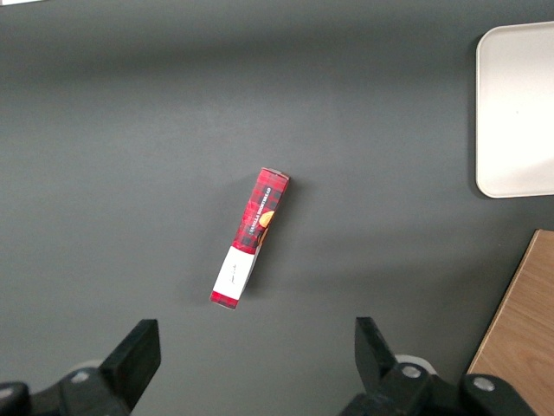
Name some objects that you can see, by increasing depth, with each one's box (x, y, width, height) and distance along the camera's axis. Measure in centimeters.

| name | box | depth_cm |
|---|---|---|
| red plaid box | [210, 168, 79, 141] | 47.4 |
| brown wooden board | [468, 230, 86, 185] | 51.0 |
| white tray | [476, 22, 78, 176] | 52.0 |

